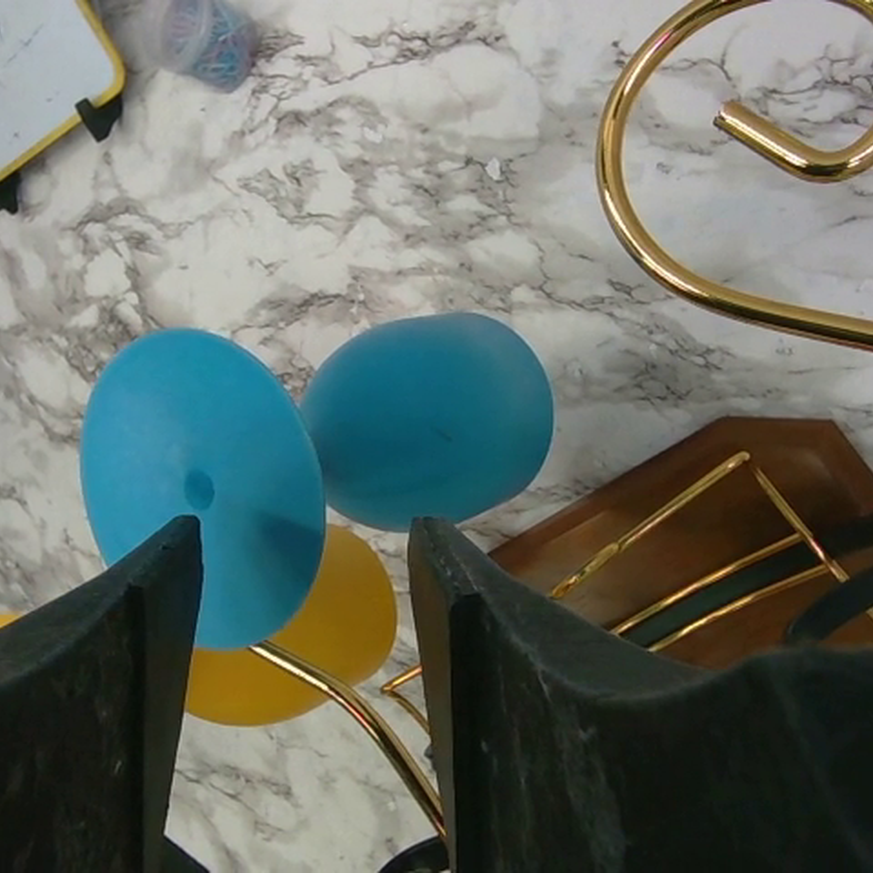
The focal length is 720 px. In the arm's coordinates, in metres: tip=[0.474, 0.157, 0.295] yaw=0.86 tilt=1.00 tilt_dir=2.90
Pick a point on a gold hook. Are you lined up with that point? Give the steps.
Gold hook: pixel (612, 137)
Going straight down, the gripper lands at: (314, 525)
Offset right in the image ~ 0.057 m
Offset up in the image ~ 0.073 m
Image right, in the arm's axes = (cos(yaw), sin(yaw)) = (cos(0.86), sin(0.86)) = (0.652, 0.758)
Image up, in the arm's axes = (-sin(yaw), cos(yaw)) = (-0.758, 0.652)
Move = offset right * image right + offset up * image up = 0.057 * (0.652, 0.758) + 0.073 * (-0.758, 0.652) = (-0.018, 0.091) m
Target = tip + move = (0.474, 0.157) + (-0.018, 0.091) = (0.456, 0.248) m
Length of the move = sqrt((-0.018)**2 + 0.091**2) = 0.093 m
Lined up (within 0.02 m)? 0.093 >= 0.02, so no
